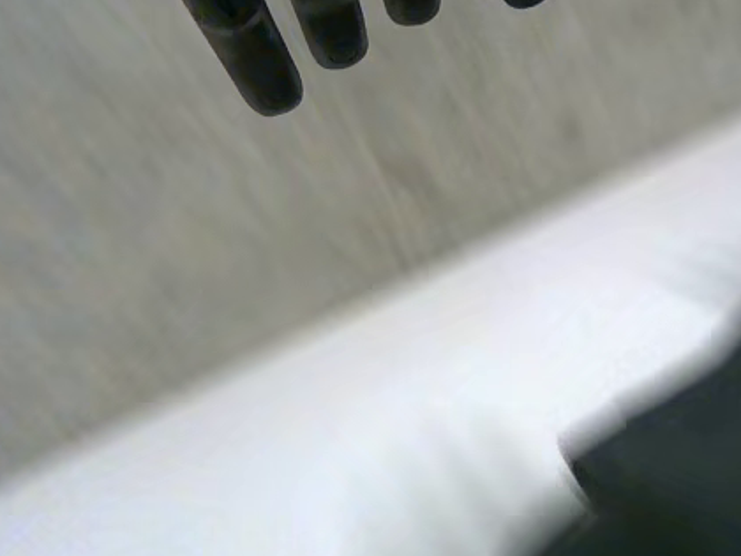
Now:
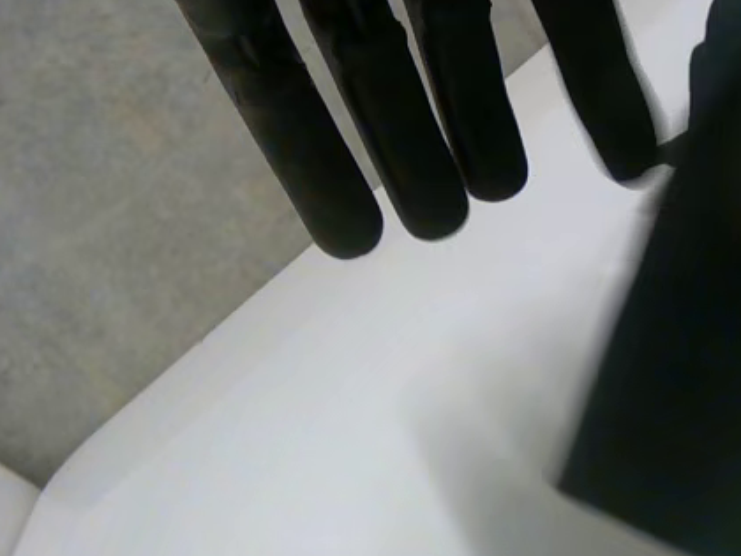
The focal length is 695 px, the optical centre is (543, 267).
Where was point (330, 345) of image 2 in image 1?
out of view
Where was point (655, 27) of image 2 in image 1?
[486, 324]
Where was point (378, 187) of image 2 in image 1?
[222, 378]
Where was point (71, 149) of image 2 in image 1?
out of view
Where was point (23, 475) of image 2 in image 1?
out of view
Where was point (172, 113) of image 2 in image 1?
[39, 283]
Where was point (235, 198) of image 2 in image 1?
[79, 365]
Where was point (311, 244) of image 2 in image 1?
[143, 416]
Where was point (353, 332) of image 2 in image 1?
out of view
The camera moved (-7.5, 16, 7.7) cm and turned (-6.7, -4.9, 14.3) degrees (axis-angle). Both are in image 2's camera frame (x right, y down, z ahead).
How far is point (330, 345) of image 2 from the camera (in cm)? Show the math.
Match in image 1: out of view, so can't triangulate
Estimated depth: about 40.3 cm
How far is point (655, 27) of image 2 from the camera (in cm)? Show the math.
Match in image 1: (486, 324)
Lens distortion: small
With the camera's turn undone = (486, 324) rotated by (6.7, 4.9, -14.3) degrees = (551, 248)
Disparity in y = 248 - 27 = 221 px
Pixels from centre = 248 - 267 = -19 px
Depth = (focal length * move down - pixels from centre * move ahead) / disparity = (695 * 16 - (-19) * 7.7) / 221 = (11120 - (-146.3)) / 221 = 11266.3 / 221 = 51.0 cm
